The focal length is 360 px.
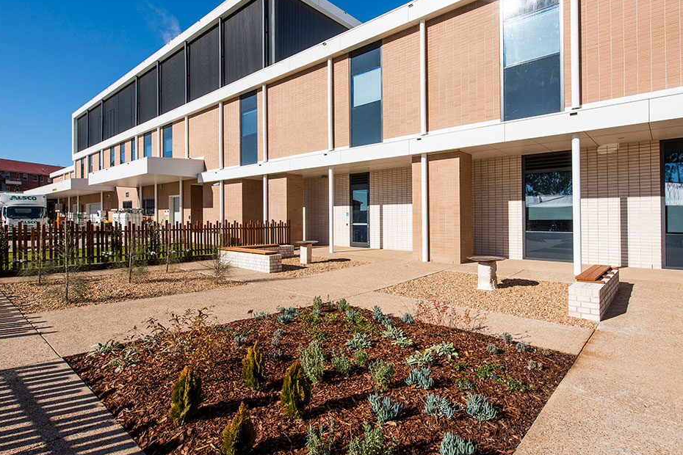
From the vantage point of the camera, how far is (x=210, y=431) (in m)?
2.80

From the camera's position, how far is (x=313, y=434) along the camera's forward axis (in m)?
2.45

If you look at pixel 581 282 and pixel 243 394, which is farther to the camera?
pixel 581 282

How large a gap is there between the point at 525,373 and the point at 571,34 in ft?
31.7

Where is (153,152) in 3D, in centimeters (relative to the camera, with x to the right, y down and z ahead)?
(-1436, -583, 2788)

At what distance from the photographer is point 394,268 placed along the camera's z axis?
35.9 feet

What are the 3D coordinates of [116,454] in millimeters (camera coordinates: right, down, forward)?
(-1530, 1545, 2580)

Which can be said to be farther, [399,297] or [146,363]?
[399,297]

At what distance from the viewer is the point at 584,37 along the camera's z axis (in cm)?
909

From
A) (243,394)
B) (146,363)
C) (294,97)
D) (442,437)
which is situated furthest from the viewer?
(294,97)

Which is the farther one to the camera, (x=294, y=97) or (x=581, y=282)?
(x=294, y=97)

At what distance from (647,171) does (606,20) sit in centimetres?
430

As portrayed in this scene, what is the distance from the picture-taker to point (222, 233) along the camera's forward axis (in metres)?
14.9

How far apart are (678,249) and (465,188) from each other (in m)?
5.82

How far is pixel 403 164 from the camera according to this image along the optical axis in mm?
14362

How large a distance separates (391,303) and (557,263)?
7330 mm

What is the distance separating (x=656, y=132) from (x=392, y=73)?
822cm

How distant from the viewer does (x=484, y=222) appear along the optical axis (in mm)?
12967

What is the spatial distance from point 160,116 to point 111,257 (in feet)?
58.4

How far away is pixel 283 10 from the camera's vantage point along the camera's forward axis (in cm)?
1887

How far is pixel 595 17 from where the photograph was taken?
8.88m

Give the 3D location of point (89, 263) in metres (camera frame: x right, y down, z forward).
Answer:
(-8.15, 1.13, 12.04)

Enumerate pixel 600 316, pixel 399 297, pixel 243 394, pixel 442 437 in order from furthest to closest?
pixel 399 297 > pixel 600 316 > pixel 243 394 > pixel 442 437
